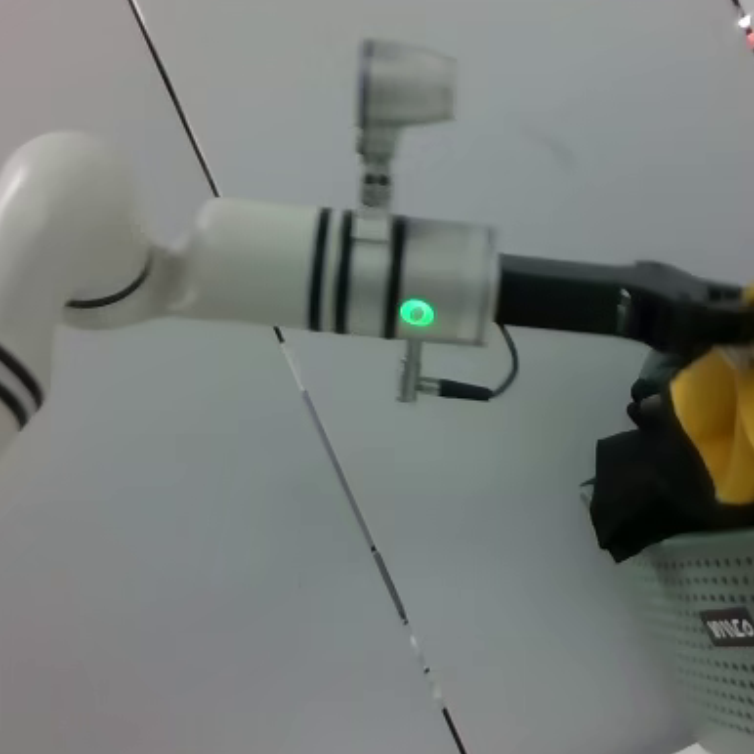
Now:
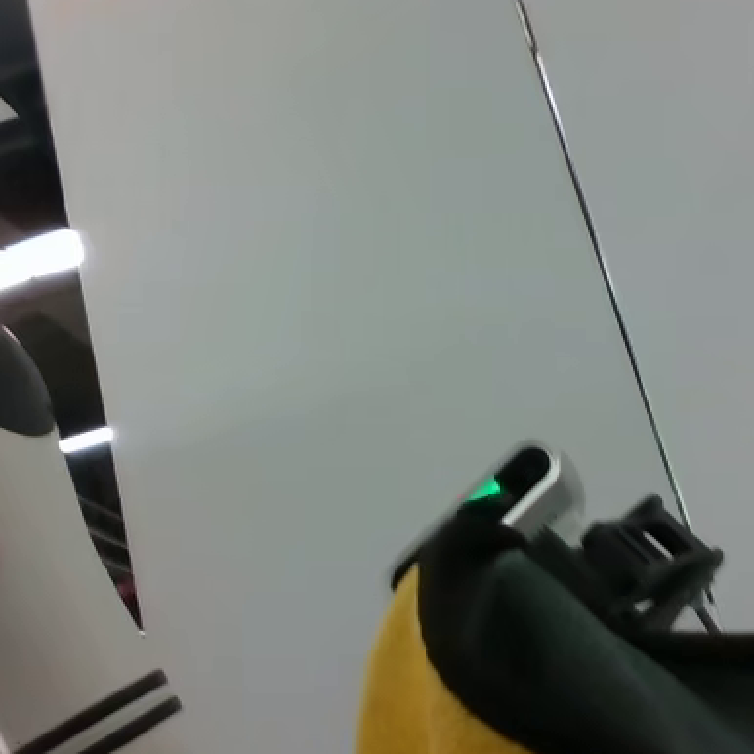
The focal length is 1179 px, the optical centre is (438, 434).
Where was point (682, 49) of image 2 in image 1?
out of view
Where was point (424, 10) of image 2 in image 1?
out of view
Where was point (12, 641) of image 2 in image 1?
out of view
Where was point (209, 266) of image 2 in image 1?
out of view
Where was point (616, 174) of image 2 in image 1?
out of view
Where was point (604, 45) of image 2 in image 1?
out of view
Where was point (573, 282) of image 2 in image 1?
out of view
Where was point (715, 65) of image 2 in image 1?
out of view
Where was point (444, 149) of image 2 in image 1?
out of view
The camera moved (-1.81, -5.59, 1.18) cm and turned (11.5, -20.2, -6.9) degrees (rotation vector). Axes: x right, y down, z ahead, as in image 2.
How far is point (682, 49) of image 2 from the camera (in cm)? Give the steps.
Same point in image 1: out of view, so can't triangulate
Depth by eye ≈ 90.4 cm
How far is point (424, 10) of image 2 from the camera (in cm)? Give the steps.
Same point in image 1: out of view, so can't triangulate
Depth by eye ≈ 95.5 cm
